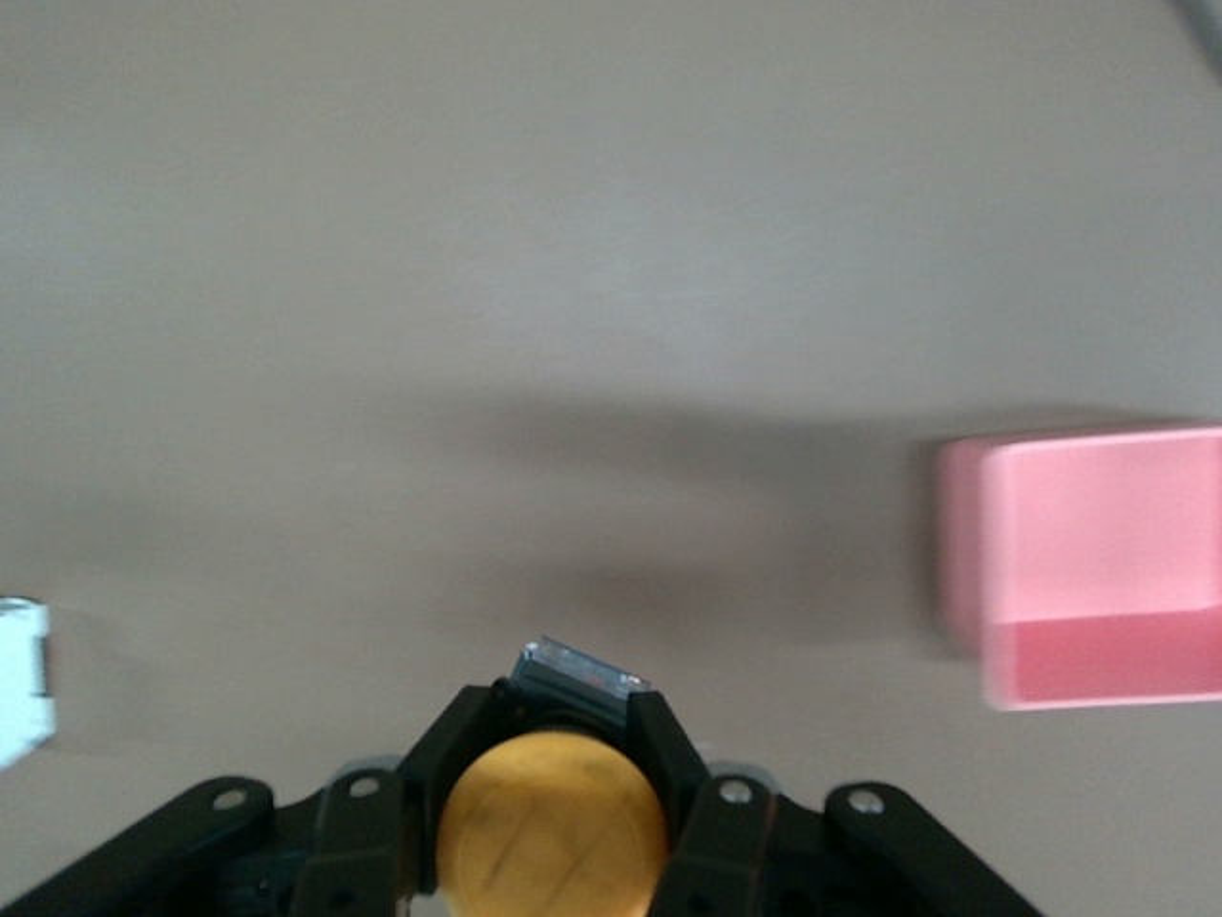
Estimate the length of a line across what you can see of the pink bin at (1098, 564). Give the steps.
True size ≈ 12.2 cm
Edge pixels: (1076, 437), (1091, 706)
Size in the image = √((1091 − 1076)² + (706 − 437)²) = 269 px
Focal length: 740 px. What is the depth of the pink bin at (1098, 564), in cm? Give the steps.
Distance = focal length × true size / size in the image = 740 × 12.2 / 269 = 33.6 cm
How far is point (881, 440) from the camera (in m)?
0.350
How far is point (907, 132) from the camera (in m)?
0.329
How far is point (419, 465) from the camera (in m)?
0.364
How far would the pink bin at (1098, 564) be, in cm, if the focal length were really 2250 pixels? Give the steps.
Distance = focal length × true size / size in the image = 2250 × 12.2 / 269 = 102.0 cm
